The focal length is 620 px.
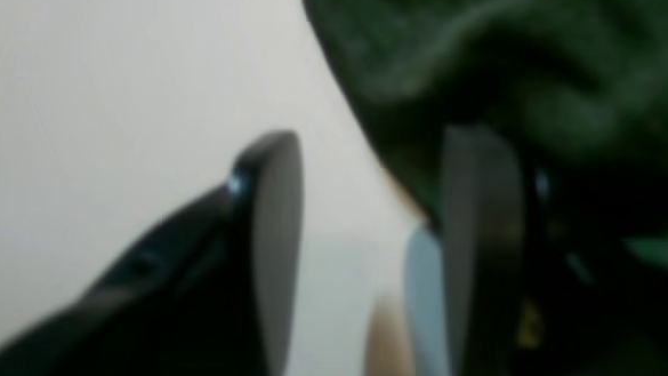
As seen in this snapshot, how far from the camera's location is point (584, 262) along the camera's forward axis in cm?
7.6

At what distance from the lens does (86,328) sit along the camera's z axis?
0.070 m

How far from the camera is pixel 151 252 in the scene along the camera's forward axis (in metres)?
0.085

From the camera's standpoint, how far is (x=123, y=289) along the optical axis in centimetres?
7.8

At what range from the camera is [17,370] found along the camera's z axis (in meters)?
0.064

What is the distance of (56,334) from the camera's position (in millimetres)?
69

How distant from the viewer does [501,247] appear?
0.080 m

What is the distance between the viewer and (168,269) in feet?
0.266
